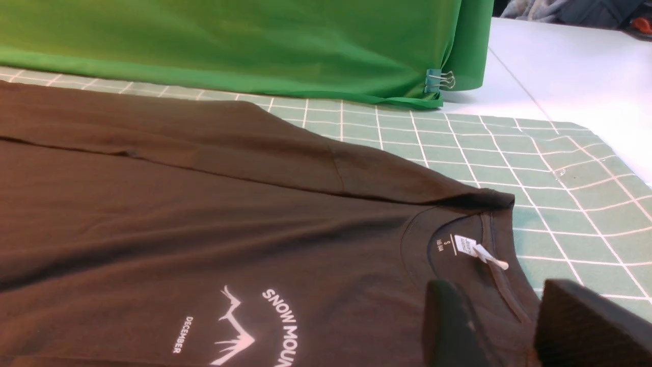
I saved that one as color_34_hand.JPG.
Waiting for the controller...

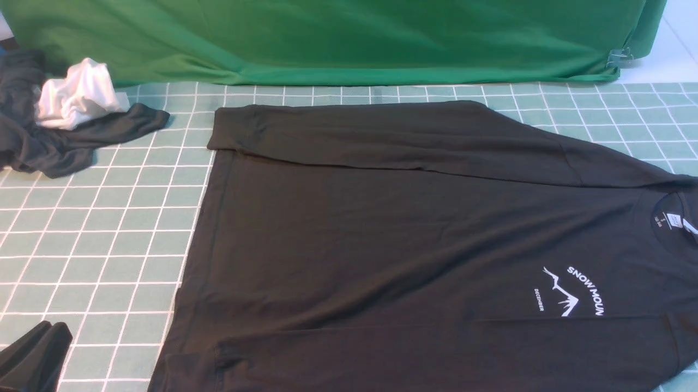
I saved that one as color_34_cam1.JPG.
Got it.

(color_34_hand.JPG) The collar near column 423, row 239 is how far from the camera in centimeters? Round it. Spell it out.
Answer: Forty-one centimetres
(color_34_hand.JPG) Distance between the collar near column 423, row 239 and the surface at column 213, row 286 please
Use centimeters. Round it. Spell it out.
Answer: Eighteen centimetres
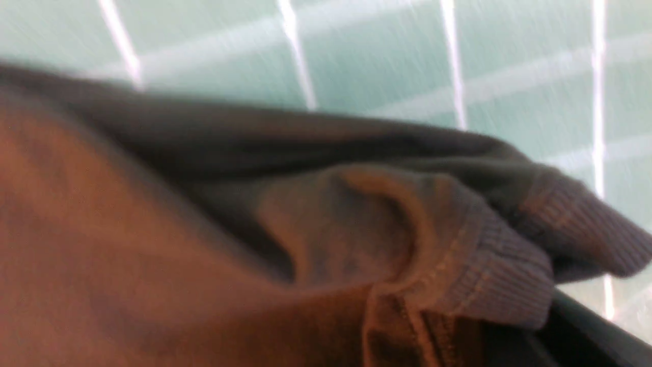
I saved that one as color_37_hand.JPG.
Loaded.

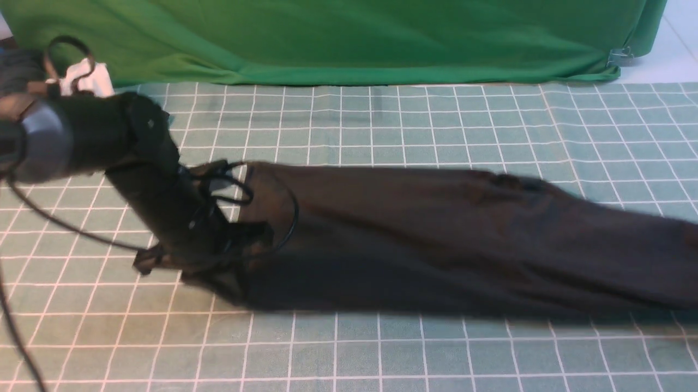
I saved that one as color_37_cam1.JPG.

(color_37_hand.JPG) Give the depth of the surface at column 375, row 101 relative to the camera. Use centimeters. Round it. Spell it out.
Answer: Thirteen centimetres
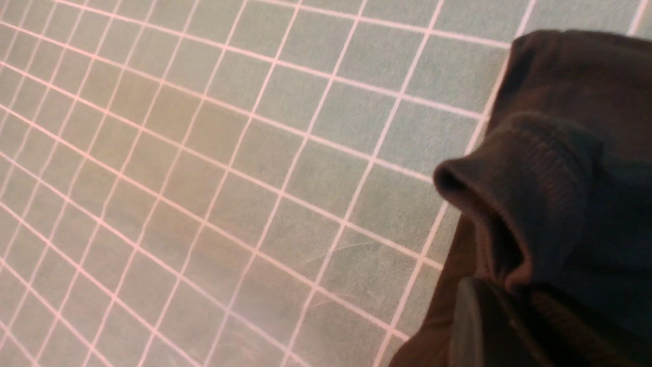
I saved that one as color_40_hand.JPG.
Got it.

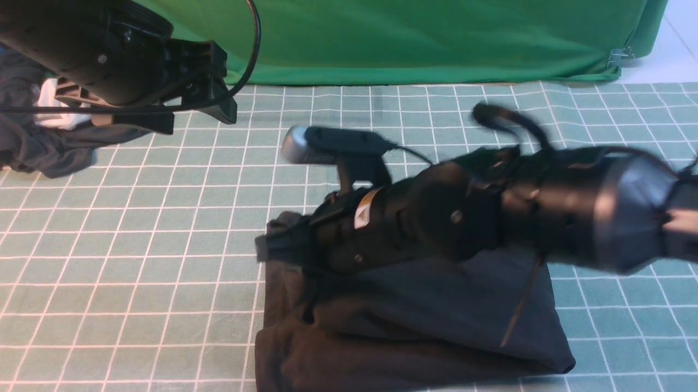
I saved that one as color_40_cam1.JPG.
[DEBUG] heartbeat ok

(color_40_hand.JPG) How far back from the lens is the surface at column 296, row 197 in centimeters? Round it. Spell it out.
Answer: Thirty-four centimetres
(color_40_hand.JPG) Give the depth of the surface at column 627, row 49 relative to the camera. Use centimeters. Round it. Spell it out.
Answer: Twenty-four centimetres
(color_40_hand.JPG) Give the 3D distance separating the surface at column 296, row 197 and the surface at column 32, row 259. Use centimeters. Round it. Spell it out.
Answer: Thirty-five centimetres
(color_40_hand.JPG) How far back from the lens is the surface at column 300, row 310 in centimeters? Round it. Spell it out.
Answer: Thirty-one centimetres
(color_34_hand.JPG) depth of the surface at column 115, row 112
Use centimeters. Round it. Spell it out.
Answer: Fifty-six centimetres
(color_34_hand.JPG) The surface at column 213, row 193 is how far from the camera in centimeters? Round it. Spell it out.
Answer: Forty-four centimetres
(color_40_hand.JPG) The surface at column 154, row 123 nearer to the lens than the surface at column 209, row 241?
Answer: No
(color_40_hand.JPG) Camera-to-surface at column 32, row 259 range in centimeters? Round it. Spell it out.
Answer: Fifty-one centimetres
